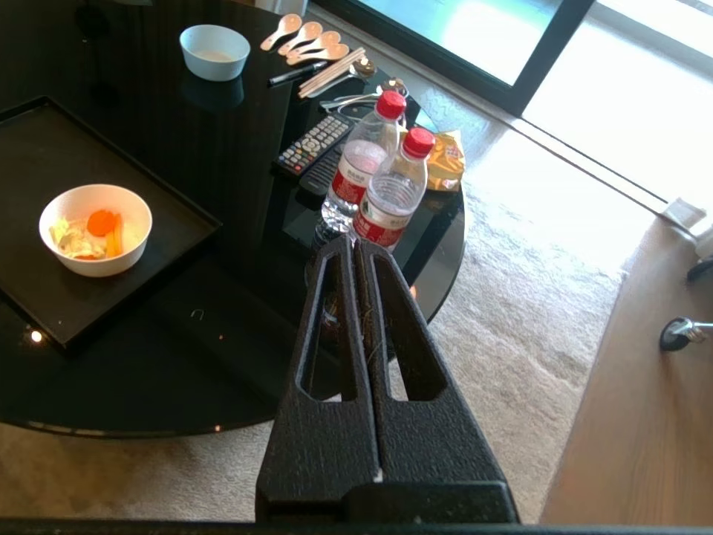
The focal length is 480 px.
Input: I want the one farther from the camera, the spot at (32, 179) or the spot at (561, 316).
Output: the spot at (561, 316)
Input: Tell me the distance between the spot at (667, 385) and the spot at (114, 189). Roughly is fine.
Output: 139 cm
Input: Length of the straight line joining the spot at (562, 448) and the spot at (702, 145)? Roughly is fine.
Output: 157 cm
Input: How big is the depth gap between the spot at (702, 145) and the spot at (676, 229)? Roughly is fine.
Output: 26 cm
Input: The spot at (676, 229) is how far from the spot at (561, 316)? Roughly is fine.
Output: 74 cm
